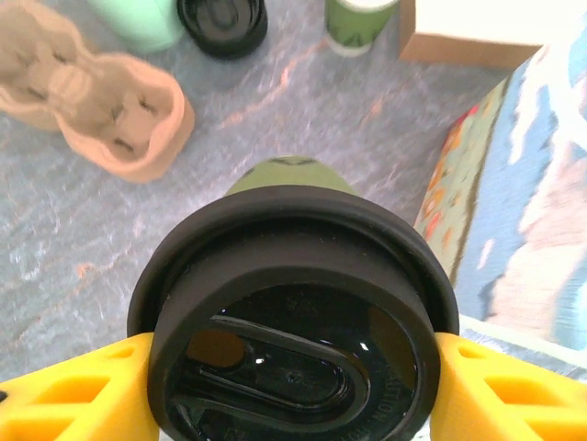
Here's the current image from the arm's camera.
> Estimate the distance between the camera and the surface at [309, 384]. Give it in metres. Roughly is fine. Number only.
0.09
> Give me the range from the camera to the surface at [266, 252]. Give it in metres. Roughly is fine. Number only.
0.07
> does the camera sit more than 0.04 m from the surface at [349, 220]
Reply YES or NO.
YES
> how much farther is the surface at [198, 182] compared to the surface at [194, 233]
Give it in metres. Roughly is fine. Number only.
0.33
